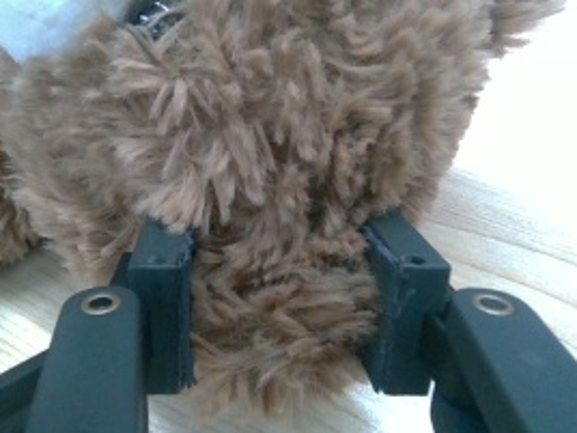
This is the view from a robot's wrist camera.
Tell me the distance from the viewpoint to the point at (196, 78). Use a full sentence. The distance between the lens and the point at (196, 78) is 0.071 metres.
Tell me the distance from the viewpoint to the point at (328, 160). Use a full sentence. The distance between the lens and the point at (328, 160) is 0.079 metres.
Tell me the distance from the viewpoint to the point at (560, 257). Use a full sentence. The distance between the lens and the point at (560, 257) is 0.146 metres.
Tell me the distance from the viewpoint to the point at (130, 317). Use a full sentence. The distance between the lens and the point at (130, 317) is 0.063 metres.
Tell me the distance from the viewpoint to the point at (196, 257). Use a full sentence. The distance between the lens and the point at (196, 257) is 0.080 metres.
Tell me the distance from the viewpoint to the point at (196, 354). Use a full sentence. The distance between the lens and the point at (196, 354) is 0.082 metres.
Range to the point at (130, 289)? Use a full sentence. Relative to the camera, the point at (130, 289) sits at a depth of 0.070 metres.
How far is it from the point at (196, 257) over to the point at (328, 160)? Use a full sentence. The Euclidean distance from the point at (196, 257) to the point at (328, 160) measures 0.028 metres.
